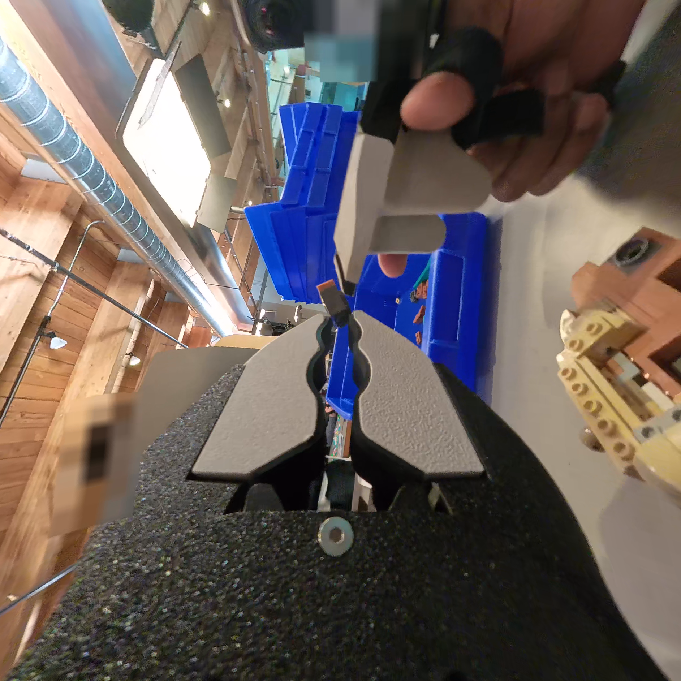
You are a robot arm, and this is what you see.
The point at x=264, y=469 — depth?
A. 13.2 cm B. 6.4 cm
B. 6.4 cm
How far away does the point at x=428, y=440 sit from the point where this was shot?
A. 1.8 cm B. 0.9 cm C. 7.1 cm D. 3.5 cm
C. 7.1 cm
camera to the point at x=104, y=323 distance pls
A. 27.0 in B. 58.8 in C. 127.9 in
C. 127.9 in
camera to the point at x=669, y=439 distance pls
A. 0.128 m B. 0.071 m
B. 0.071 m
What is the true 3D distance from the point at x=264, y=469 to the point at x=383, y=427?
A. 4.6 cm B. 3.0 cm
B. 3.0 cm
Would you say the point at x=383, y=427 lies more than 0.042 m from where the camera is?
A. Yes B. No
A. Yes
